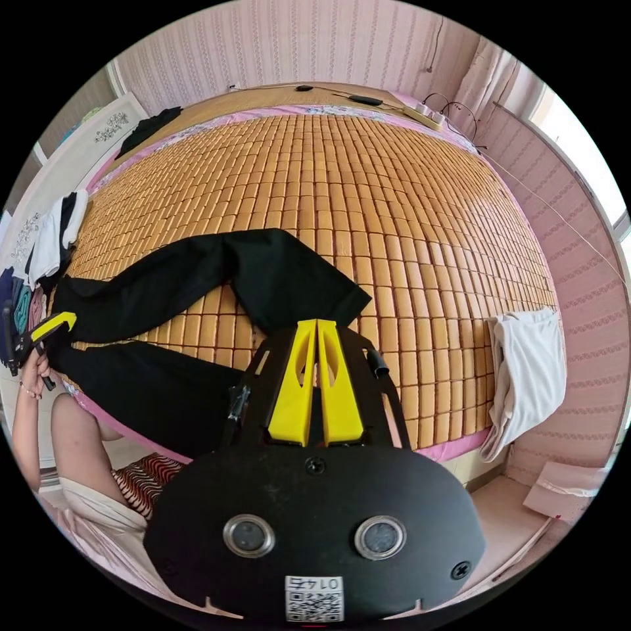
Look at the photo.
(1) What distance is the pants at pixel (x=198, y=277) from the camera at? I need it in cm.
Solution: approx. 20.4 cm
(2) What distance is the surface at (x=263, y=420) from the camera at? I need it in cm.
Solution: approx. 6.0 cm
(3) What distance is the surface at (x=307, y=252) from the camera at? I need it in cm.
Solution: approx. 21.2 cm
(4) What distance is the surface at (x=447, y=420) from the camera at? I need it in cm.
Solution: approx. 17.0 cm
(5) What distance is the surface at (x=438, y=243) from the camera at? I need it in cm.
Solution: approx. 22.6 cm
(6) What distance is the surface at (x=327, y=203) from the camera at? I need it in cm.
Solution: approx. 23.9 cm
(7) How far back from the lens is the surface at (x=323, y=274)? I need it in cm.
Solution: approx. 20.7 cm
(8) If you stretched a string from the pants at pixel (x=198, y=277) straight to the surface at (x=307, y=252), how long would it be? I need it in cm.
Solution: approx. 14.4 cm
